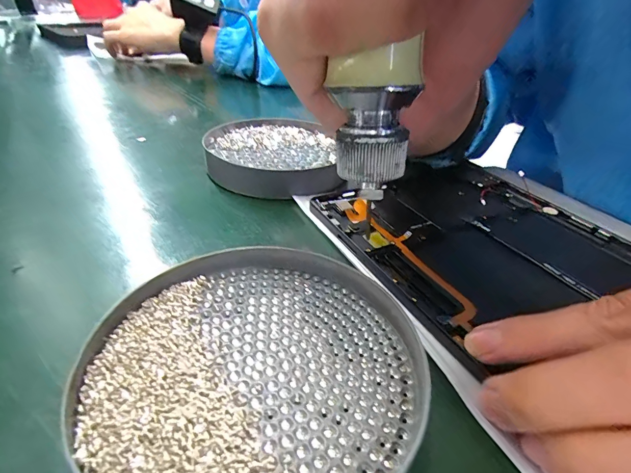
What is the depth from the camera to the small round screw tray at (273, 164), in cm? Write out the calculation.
Edges: (206, 166), (335, 152)
True size across the view ≈ 10.3 cm
Apparent size = √((335 - 206)² + (166 - 152)²) = 130 px
Focal length ≈ 370 px
Distance from the camera = focal length × true size / apparent size = 370 × 10.3 / 130 = 29.3 cm
